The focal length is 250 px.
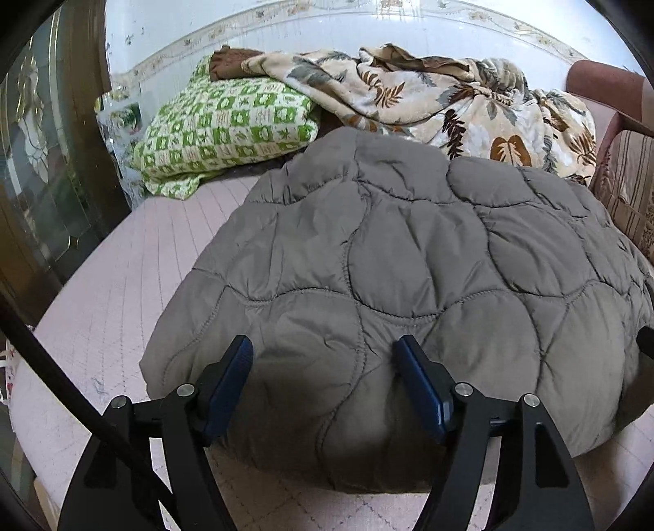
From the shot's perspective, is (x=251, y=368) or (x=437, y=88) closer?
(x=251, y=368)

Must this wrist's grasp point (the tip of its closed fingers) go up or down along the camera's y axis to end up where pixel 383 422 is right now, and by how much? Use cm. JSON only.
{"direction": "down", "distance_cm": 2.6}

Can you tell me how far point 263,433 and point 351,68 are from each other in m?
0.66

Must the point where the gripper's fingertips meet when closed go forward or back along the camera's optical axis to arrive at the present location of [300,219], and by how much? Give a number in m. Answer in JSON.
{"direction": "forward", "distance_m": 0.036}

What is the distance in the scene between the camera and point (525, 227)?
0.423 ft

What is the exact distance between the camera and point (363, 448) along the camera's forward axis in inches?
3.37

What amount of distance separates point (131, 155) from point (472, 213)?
3.363ft

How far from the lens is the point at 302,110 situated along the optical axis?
1.309ft

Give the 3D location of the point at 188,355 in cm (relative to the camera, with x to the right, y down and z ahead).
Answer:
(-7.7, 4.6, 12.2)

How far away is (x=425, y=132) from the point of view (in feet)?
1.42

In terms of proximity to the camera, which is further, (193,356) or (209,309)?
(209,309)

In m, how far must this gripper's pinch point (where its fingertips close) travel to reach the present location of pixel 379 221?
0.07

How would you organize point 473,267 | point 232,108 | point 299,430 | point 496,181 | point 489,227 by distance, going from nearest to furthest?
point 299,430
point 473,267
point 489,227
point 496,181
point 232,108

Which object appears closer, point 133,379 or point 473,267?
point 473,267

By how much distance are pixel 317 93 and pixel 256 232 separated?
0.39 m

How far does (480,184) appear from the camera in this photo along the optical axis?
180mm

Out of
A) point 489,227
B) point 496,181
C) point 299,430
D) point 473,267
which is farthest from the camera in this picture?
point 496,181

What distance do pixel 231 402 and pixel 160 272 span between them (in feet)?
1.04

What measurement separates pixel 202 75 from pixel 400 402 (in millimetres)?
919

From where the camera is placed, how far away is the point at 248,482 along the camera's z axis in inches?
4.74

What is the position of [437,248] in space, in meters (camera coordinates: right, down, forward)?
(0.061, -0.013, 0.129)

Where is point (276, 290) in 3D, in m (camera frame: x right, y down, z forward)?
(-0.027, 0.010, 0.138)

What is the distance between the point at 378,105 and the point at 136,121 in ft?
2.74

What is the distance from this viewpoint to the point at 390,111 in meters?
0.43

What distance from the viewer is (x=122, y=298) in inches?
10.94

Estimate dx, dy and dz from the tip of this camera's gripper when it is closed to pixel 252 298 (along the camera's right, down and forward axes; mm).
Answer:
(-44, -19, 16)

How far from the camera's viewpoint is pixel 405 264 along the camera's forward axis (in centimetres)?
12.5
